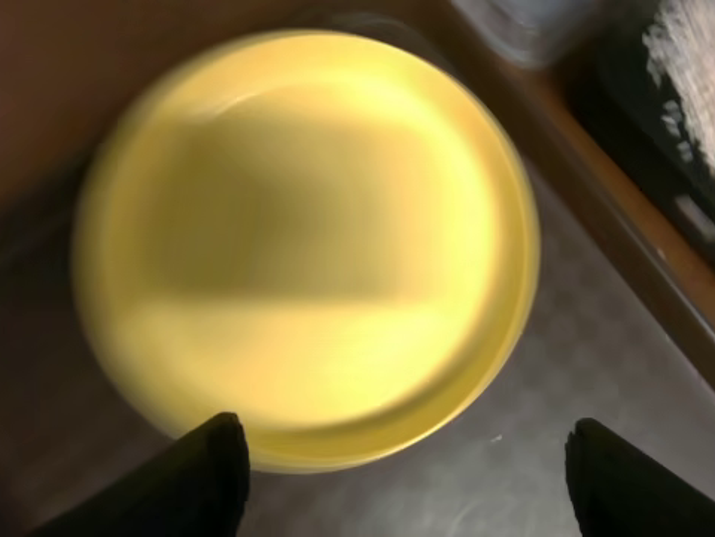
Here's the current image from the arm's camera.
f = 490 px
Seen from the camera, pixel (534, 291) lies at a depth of 8.4 inches.
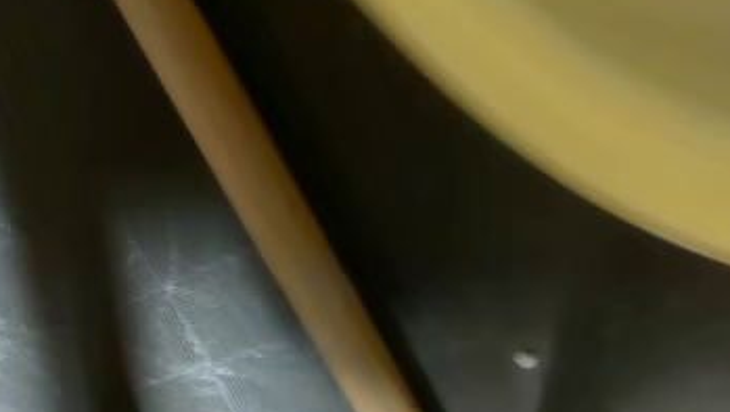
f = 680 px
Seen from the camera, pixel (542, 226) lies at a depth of 3.3 inches.
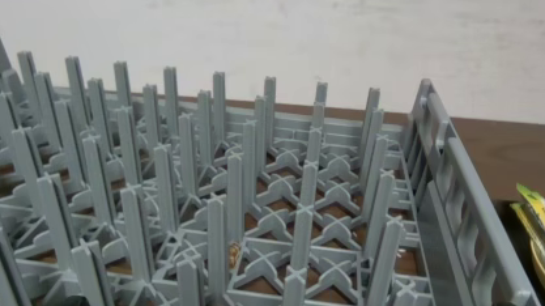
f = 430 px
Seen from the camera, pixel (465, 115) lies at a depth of 24.0 inches.
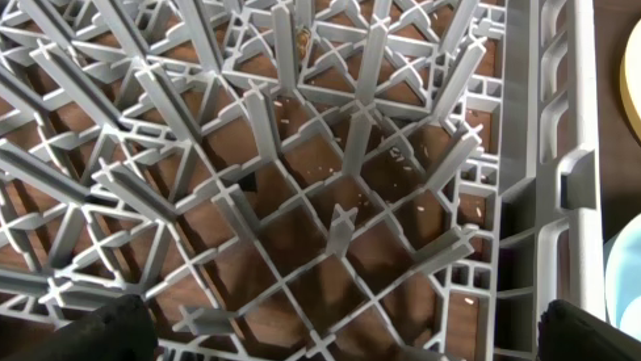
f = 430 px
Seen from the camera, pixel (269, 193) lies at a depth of 10.9 inches.
